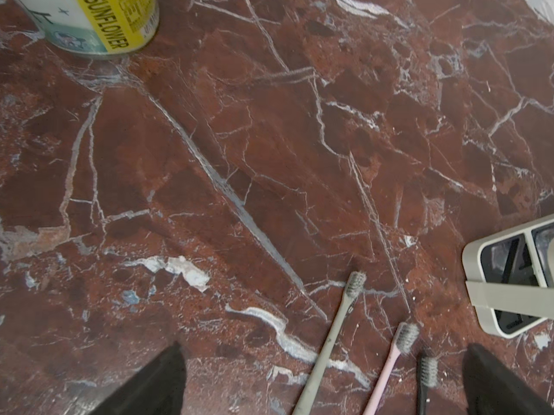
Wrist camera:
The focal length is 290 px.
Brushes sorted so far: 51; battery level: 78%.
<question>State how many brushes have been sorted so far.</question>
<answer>So far, 51 brushes have been sorted.</answer>
<question>Point 468,55: less than 200 mm from camera? True or false?</question>
<answer>False</answer>
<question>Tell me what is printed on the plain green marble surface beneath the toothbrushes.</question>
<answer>The surface is not green; it is reddish-brown with pale veins, and nothing is printed on it.</answer>
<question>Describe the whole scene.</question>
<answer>Several brushes lie near the bottom of a veined, marble-look surface. A container with a yellow label is partly visible at the top left, and a cream-coloured object with dark openings is cut off at the right edge. Dark, blurry gripper fingers show at the bottom.</answer>
<question>Compute the depth of point 169,64 in camera coordinates. Roughly is fine.</question>
<answer>It's about 239 mm away.</answer>
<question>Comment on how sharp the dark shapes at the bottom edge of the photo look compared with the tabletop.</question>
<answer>The dark shapes at the bottom edge are blurry, while the tabletop is fairly sharp.</answer>
